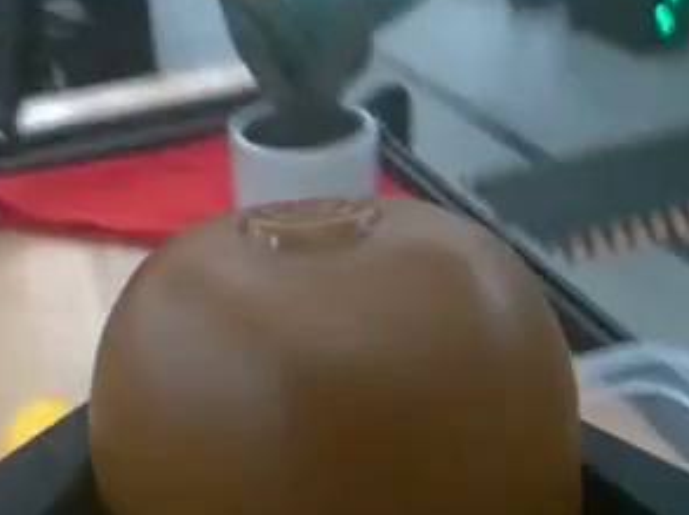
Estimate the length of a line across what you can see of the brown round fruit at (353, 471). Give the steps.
Real span ≈ 4.9 cm
Opposite edges: (95, 471), (582, 471)
Apparent span = 582 - 95 = 487 px
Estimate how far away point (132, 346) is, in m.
0.08
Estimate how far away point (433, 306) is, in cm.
7.2
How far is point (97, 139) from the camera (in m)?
0.66
